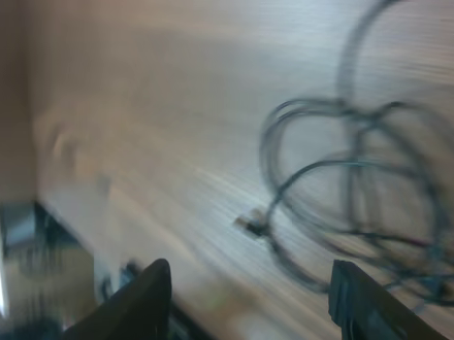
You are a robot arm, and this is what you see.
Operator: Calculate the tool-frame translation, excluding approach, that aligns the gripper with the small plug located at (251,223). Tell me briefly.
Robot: You'd move 6 millimetres left and 134 millimetres down.
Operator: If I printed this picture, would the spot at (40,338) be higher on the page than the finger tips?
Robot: No.
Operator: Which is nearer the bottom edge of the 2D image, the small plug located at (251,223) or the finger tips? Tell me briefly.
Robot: The finger tips are nearer the bottom of the 2D image than the small plug located at (251,223).
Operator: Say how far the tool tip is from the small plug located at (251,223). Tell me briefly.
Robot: 248 millimetres, roughly.
